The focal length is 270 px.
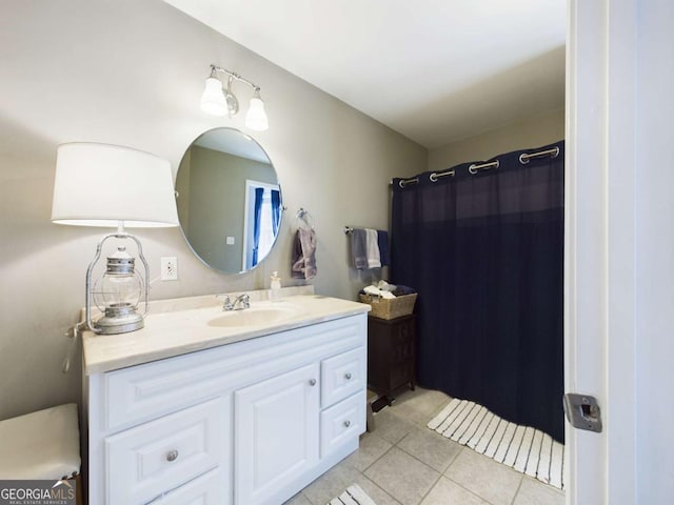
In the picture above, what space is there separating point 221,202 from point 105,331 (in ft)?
2.71

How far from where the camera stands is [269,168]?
1.69 m

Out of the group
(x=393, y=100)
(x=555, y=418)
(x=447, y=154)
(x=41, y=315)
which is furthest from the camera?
(x=447, y=154)

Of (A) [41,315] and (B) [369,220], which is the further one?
(B) [369,220]

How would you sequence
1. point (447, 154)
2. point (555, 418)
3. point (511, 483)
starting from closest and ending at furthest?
1. point (511, 483)
2. point (555, 418)
3. point (447, 154)

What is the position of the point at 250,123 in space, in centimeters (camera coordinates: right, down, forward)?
(-50, -75, 154)

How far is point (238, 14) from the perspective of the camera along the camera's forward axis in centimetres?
137

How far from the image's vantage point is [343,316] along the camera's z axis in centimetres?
138

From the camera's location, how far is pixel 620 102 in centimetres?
37

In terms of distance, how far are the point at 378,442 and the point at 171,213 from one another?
1671 millimetres

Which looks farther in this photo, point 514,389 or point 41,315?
point 514,389

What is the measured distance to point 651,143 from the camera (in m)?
0.36

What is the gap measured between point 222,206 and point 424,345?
6.25 ft

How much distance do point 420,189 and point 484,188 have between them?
518 millimetres

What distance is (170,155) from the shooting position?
4.38ft

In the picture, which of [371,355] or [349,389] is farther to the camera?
[371,355]

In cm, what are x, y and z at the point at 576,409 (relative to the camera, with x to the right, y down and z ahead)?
(36, 24, 40)

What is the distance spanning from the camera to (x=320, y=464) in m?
1.32

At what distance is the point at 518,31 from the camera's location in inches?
57.2

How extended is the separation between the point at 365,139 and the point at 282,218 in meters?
1.12

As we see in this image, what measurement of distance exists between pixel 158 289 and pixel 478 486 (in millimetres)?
1833

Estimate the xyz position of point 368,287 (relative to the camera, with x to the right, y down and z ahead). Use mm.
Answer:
(260, 295, 2227)

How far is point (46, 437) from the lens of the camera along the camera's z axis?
848 millimetres
